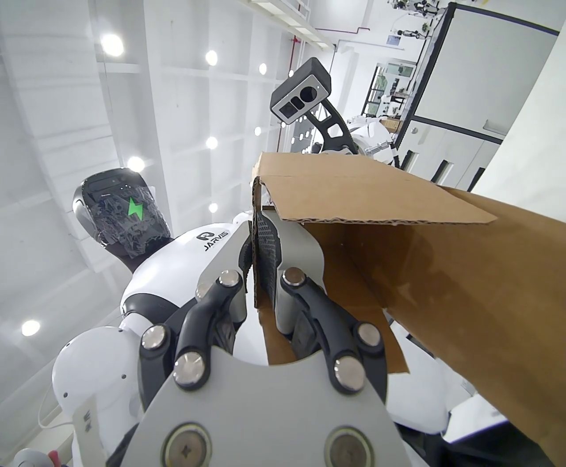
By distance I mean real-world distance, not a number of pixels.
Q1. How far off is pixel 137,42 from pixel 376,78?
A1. 5.47 meters.

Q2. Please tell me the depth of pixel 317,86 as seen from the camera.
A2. 0.21 meters.

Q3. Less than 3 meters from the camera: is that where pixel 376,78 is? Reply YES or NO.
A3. NO.

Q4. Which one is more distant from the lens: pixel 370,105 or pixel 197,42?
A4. Pixel 370,105.

